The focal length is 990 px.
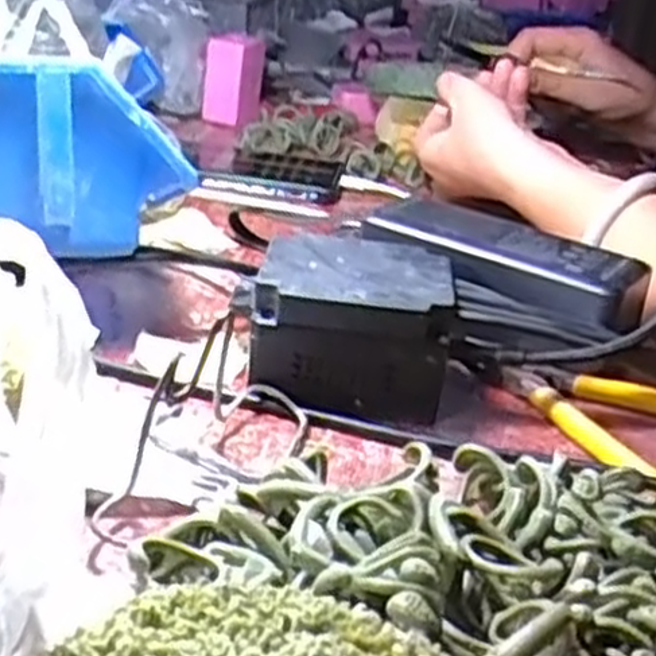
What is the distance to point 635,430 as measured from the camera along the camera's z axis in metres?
0.416

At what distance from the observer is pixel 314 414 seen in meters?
0.389

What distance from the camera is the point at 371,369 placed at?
39.2 cm

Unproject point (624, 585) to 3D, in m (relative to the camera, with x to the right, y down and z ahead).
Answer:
(0.079, 0.068, 0.272)

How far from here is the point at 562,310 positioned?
421mm

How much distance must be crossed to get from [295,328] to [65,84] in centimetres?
13.5

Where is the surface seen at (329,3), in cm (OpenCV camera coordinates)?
(0.2, -38.1, 114.1)

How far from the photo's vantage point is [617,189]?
0.532m

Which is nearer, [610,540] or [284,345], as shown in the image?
[610,540]

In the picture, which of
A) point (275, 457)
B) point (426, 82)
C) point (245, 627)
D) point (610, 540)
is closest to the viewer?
point (245, 627)

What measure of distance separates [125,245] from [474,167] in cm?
26.1

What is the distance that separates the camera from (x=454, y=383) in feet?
1.465

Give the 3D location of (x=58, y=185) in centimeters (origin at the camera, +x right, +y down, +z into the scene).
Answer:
(-10.7, -5.7, 39.1)

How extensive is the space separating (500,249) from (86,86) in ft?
0.631

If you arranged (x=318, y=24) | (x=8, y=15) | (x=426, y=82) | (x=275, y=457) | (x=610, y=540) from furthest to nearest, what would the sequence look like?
(x=318, y=24) > (x=426, y=82) > (x=8, y=15) > (x=275, y=457) > (x=610, y=540)

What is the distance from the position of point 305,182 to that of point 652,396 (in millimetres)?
305

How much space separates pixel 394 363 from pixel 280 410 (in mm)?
48

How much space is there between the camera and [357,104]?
855 millimetres

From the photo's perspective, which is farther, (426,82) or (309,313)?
(426,82)

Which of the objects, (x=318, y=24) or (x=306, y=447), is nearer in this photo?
(x=306, y=447)

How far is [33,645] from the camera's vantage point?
9.62 inches

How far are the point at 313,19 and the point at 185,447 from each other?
85.7cm

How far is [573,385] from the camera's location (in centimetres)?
43.2
